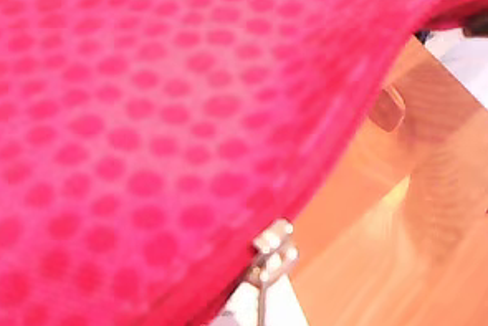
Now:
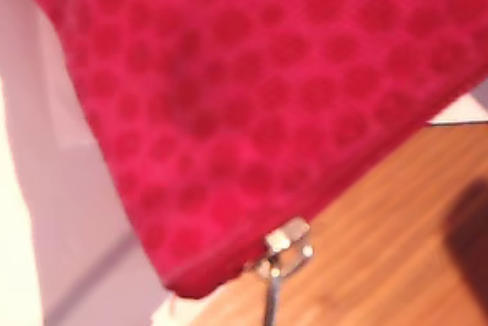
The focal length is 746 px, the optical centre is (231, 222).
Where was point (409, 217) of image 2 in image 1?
out of view
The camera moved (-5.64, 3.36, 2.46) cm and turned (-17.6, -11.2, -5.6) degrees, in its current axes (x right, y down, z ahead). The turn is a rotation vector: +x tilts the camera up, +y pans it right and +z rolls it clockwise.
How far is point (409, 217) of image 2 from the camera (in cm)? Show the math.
In image 1: out of view, so can't triangulate
Depth ~ 22.5 cm
